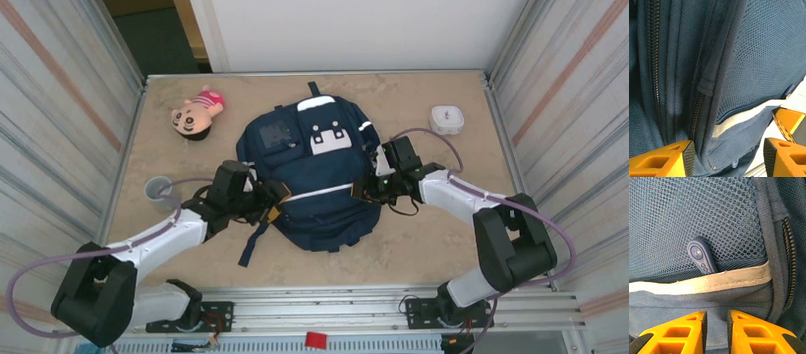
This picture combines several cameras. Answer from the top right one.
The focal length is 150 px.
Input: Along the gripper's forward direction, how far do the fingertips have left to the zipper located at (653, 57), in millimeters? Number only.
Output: 9
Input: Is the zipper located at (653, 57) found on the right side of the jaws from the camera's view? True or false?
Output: False
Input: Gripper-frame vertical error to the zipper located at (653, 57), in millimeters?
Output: up by 53
